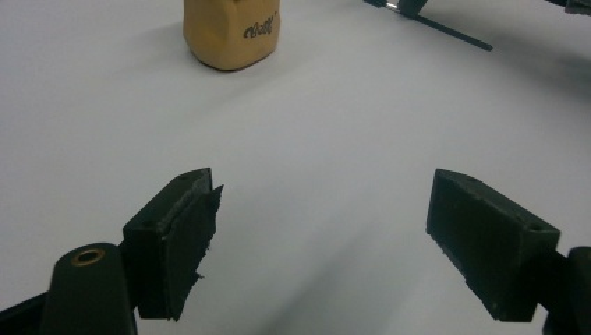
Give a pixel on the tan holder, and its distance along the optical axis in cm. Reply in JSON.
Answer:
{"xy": [232, 32], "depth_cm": 23.2}

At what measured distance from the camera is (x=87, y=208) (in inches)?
6.67

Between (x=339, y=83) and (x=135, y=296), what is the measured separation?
0.785ft

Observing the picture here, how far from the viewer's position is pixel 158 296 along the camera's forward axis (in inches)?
2.65

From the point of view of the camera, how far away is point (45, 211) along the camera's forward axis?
0.17m

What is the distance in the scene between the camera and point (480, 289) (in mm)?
77

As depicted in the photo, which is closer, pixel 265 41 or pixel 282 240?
pixel 282 240

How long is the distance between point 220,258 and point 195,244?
8.4 centimetres

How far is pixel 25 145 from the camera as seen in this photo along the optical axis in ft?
0.63

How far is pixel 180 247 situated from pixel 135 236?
0.01m

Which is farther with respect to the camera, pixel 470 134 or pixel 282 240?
pixel 470 134

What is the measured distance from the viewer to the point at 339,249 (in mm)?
172

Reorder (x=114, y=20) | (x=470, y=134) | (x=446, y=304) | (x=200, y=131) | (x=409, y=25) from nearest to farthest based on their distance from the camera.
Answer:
(x=446, y=304) < (x=200, y=131) < (x=470, y=134) < (x=114, y=20) < (x=409, y=25)

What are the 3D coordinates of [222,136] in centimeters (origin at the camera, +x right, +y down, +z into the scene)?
(-5.2, -2.2, 21.5)

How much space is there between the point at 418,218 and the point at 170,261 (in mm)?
163

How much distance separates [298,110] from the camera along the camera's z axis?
0.24m

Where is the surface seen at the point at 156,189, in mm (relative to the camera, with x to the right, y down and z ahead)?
(-84, 13, 182)

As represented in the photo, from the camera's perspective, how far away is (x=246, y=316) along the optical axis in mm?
145
